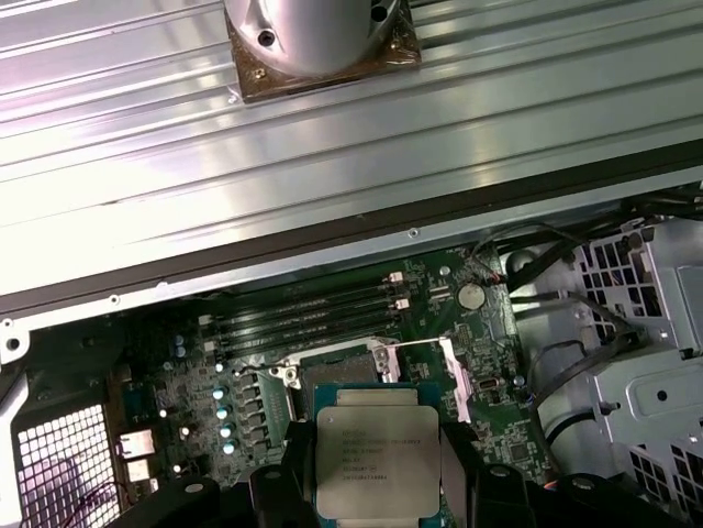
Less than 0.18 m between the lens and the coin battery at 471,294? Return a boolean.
False

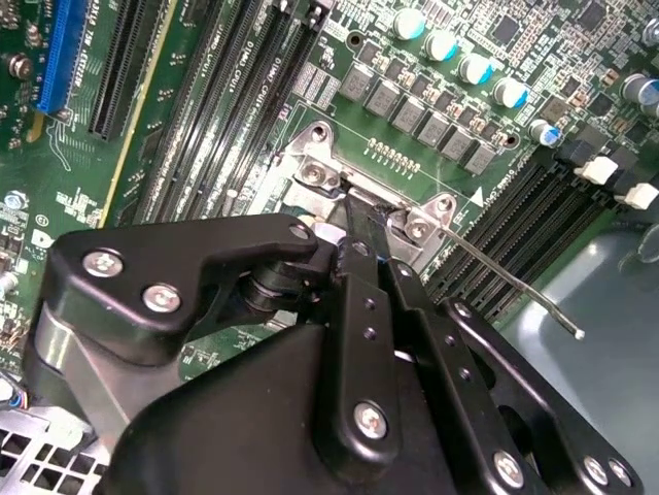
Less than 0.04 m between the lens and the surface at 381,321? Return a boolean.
False

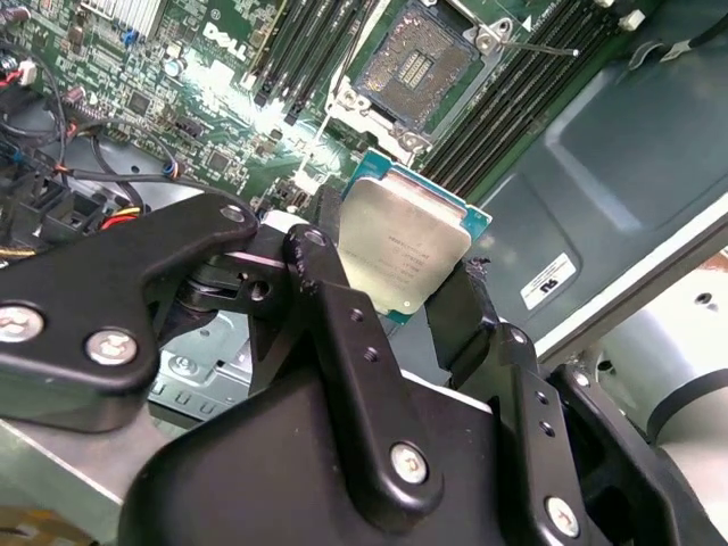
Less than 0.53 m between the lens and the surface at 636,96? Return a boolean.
True

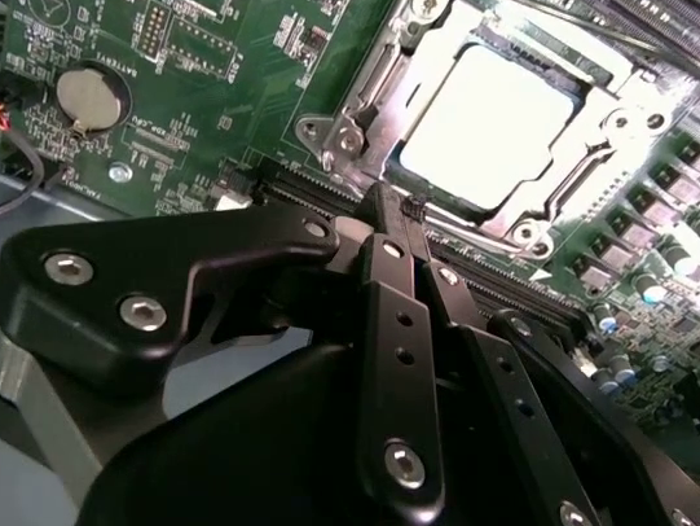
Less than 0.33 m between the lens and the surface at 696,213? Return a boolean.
True

